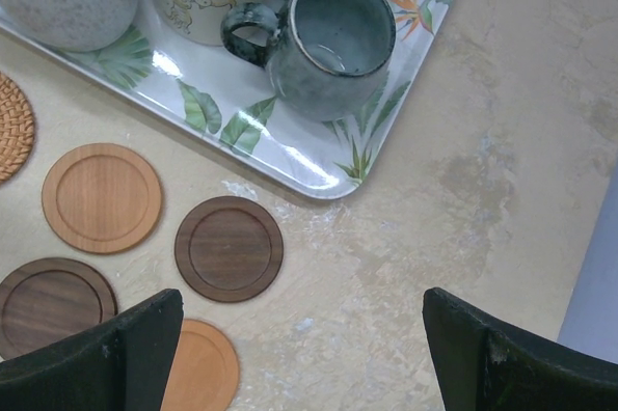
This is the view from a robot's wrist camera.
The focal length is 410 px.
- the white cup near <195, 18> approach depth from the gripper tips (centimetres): 26
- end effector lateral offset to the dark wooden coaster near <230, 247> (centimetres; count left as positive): 6
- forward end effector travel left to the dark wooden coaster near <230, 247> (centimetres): 14
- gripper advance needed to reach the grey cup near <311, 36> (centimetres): 29
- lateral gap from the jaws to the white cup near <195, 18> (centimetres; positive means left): 8
